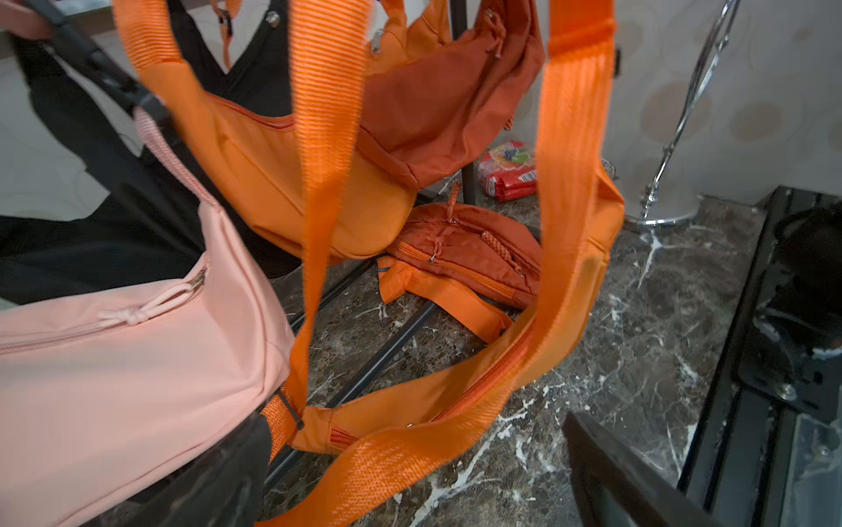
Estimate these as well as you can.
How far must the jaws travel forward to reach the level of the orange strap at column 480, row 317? 27.8 cm
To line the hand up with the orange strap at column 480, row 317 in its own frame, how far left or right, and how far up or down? right: 9.0 cm / down: 16.5 cm
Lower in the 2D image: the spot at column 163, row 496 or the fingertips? the spot at column 163, row 496
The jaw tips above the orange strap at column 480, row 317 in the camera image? no
